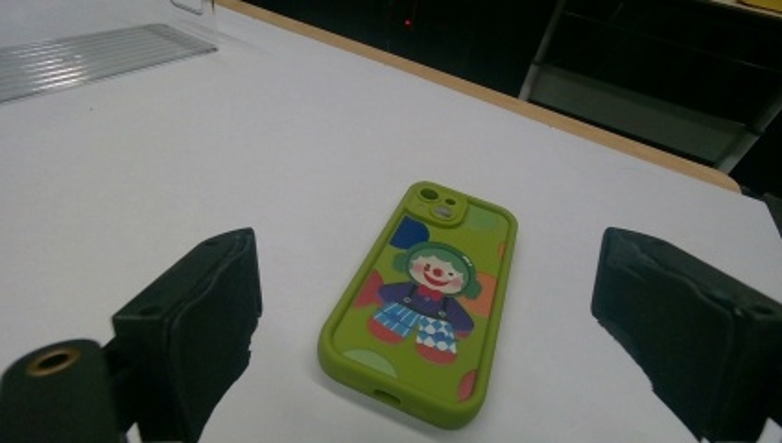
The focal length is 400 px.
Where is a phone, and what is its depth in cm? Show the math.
Pixel: (412, 327)
Endpoints: (360, 267), (497, 330)
Size in the image = sqrt((497 - 360)^2 + (330 - 267)^2) = 151 px
Physical size: about 7.4 cm
Distance from the camera = focal length * physical size / size in the image = 400 * 7.4 / 151 = 19.6 cm
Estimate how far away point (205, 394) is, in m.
0.07
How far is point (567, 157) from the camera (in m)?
0.37
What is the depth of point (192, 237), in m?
0.22
